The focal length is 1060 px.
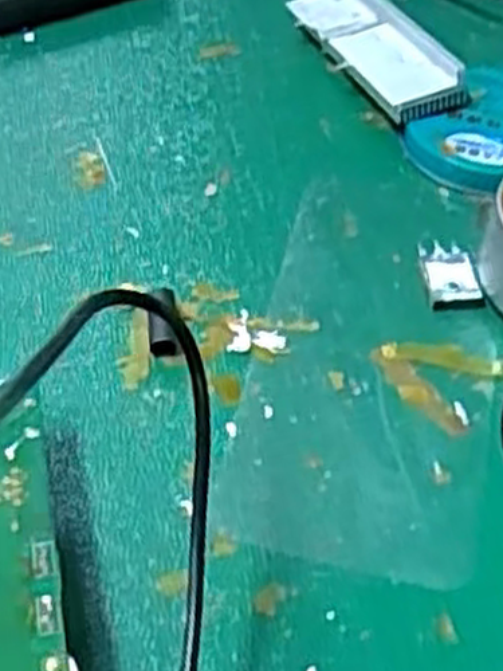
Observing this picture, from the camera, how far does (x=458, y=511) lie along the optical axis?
29.7cm

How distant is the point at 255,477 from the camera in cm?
30.5

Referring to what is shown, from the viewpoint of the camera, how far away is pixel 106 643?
0.883 ft

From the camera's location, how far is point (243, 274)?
35.8 centimetres

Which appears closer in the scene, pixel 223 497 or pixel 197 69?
pixel 223 497

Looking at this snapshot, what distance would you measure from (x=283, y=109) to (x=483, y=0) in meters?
0.111

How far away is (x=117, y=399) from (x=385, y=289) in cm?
9.7

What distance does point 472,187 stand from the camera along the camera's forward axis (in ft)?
1.268

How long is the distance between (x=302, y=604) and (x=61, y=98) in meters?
0.236

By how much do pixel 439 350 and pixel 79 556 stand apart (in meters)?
0.126

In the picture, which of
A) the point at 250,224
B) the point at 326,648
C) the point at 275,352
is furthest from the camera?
the point at 250,224

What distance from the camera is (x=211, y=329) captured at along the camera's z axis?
339 millimetres

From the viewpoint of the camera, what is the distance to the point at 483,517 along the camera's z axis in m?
0.297

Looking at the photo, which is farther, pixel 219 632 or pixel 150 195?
pixel 150 195

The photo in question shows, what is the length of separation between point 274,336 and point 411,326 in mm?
43

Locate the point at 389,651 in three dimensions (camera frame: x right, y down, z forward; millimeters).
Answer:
(33, 77, 270)

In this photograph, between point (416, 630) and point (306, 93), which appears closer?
point (416, 630)

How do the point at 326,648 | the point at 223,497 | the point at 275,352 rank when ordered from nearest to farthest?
1. the point at 326,648
2. the point at 223,497
3. the point at 275,352

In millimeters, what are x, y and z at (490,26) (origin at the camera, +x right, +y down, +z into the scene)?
(102, -133, 458)

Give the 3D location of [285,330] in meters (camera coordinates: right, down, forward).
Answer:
(0.010, -0.002, 0.339)

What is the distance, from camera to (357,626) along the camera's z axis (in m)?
0.274

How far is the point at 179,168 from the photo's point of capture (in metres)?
0.391

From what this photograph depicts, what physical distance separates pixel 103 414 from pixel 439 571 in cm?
10.4
